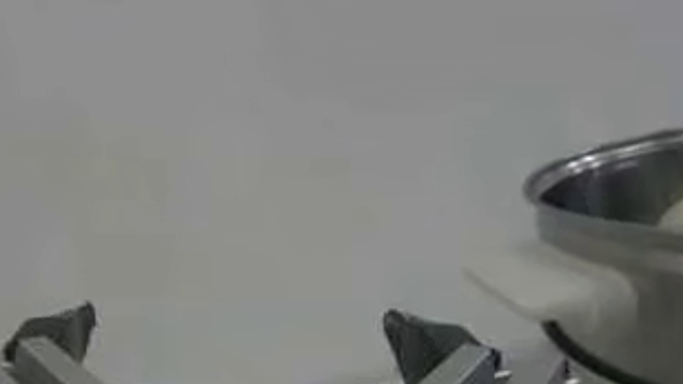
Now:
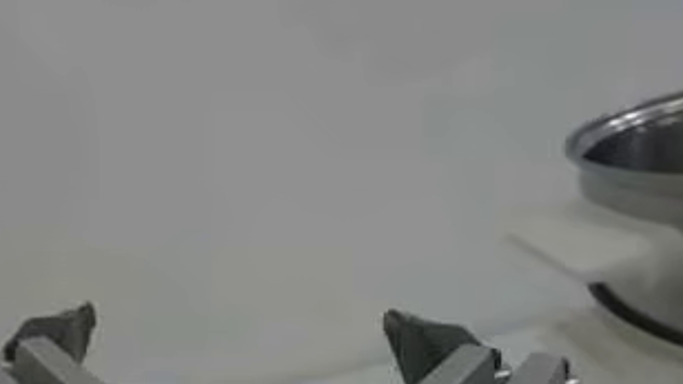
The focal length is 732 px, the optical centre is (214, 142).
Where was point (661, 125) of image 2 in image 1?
[616, 169]
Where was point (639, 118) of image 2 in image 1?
[596, 161]
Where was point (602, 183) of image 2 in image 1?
[555, 224]
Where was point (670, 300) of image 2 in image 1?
[612, 341]
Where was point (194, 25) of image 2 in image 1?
[176, 46]
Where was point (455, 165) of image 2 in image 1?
[425, 195]
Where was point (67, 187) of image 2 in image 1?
[44, 199]
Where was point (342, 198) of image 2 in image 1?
[314, 222]
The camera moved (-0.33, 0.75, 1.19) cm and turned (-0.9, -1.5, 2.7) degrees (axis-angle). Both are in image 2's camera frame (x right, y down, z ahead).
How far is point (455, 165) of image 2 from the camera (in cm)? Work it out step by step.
In image 1: (425, 195)
Lens distortion: small
Corrected for the turn = (425, 195) rotated by (0.9, 1.5, -2.7) degrees = (448, 173)
Shift in y = 173 − 165 = 8 px, too small to triangulate
Depth by eye ≈ 66.1 cm
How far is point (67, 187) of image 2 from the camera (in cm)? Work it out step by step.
In image 1: (44, 199)
Lens distortion: small
Corrected for the turn = (44, 199) rotated by (0.9, 1.5, -2.7) degrees = (67, 195)
Shift in y = 195 − 187 = 8 px, too small to triangulate
Depth by eye ≈ 66.0 cm
